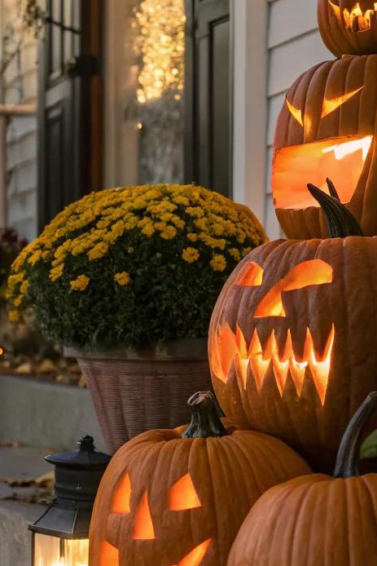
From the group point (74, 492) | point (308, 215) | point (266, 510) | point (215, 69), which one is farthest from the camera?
point (215, 69)

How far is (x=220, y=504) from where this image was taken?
2179 mm

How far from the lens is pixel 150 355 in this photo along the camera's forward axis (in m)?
3.17

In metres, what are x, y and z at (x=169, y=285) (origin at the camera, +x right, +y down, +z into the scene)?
(-0.04, 0.01, 3.16)

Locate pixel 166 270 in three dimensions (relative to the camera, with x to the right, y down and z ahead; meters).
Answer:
(-0.05, -0.03, 3.17)

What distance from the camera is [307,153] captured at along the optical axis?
9.68 feet

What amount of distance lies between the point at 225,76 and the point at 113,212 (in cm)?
154

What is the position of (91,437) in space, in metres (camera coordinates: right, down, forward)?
(-0.18, 0.29, 2.50)

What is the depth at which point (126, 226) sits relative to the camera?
126 inches

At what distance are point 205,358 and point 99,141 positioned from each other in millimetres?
3297

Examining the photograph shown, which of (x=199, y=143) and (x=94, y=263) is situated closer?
(x=94, y=263)

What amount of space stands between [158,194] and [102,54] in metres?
3.17

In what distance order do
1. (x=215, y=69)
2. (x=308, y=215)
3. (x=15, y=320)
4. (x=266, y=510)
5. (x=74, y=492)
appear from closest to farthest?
(x=266, y=510)
(x=74, y=492)
(x=308, y=215)
(x=15, y=320)
(x=215, y=69)

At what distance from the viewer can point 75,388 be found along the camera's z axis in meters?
4.09

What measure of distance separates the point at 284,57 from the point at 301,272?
1544mm

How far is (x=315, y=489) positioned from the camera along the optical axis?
2.00m

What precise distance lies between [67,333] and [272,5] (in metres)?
1.31

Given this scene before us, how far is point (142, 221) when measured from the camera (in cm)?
322

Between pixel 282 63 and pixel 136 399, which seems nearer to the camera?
pixel 136 399

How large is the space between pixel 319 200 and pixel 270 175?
1.27 m

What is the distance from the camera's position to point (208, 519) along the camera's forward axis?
7.13 feet

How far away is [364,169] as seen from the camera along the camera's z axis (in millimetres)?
2835

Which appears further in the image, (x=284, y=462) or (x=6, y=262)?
(x=6, y=262)
